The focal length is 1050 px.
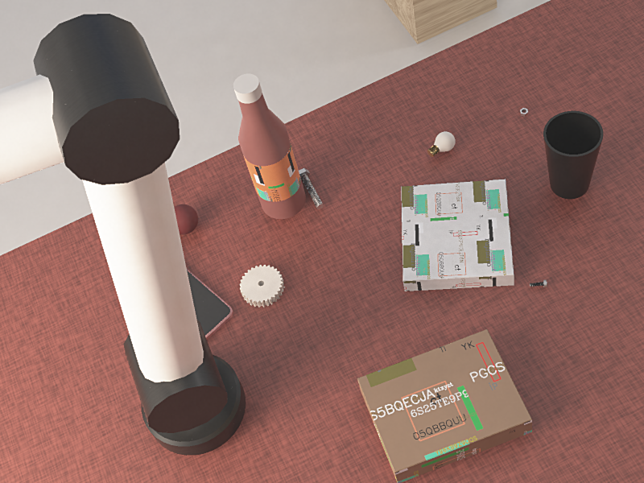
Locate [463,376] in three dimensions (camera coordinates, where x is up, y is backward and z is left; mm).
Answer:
(-150, -1164, -157)

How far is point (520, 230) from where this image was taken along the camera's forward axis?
1298mm

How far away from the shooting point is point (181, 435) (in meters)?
1.179

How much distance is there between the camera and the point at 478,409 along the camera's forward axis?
3.742ft

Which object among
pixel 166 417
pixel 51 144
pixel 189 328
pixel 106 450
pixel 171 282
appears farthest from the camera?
pixel 106 450

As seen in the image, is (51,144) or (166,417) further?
(166,417)

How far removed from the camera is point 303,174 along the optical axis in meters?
1.383

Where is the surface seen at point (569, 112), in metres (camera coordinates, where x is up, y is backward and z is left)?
(0.156, -1.259, -0.298)

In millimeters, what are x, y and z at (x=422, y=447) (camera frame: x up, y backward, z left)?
(-222, -1127, -108)

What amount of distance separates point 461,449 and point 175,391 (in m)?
0.312

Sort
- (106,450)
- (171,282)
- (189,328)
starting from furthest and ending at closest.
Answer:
(106,450) → (189,328) → (171,282)

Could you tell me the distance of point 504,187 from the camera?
1.306 m

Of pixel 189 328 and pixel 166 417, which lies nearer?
pixel 189 328

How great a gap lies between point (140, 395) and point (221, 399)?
0.087 meters

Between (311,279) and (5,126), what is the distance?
1.917 feet

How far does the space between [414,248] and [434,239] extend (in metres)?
0.026

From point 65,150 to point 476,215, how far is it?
64.7 cm

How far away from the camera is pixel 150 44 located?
112.59 inches

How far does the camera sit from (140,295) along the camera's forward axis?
0.967 m

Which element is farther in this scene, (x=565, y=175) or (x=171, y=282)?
(x=565, y=175)

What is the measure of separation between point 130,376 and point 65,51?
0.578 meters

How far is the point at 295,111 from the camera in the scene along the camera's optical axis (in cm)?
264.8

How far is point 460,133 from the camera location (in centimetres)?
139.5
